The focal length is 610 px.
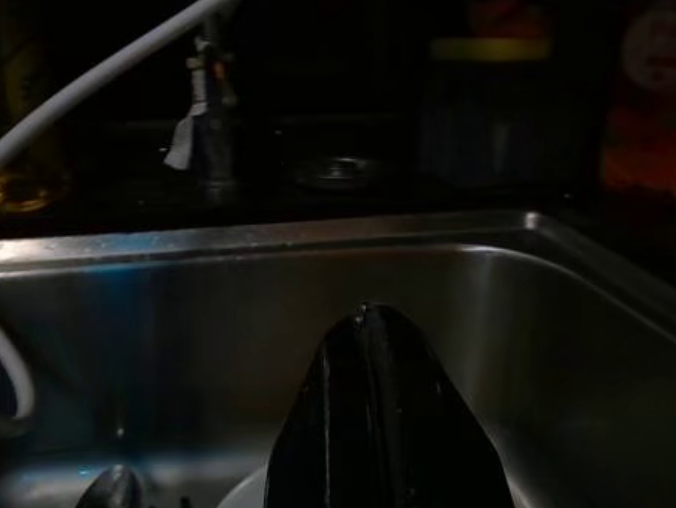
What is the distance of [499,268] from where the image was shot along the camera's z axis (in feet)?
1.570

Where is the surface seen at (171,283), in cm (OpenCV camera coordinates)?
(-12.5, 2.2, 45.6)

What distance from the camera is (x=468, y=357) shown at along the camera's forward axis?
0.501m

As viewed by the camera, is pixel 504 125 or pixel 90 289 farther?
pixel 504 125

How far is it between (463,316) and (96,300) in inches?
11.18

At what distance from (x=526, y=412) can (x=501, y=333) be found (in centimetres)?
6.2

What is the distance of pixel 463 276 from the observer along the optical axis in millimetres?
487

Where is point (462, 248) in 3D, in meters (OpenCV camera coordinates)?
(0.097, -0.005, 0.482)

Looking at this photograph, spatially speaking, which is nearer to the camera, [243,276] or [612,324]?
[612,324]

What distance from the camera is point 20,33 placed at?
424 mm

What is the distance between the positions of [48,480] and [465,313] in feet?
1.167

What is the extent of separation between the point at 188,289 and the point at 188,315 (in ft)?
0.069

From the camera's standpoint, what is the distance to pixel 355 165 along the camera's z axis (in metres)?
0.535

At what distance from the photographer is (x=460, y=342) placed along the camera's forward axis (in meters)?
0.500

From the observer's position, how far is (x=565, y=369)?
0.436 metres

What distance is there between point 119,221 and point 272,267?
122 millimetres

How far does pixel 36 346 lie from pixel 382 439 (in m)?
0.440

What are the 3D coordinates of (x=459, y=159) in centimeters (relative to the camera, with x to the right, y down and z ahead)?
(10.3, -8.1, 52.3)

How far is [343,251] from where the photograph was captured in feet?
1.550

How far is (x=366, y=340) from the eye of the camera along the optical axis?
9.2 centimetres
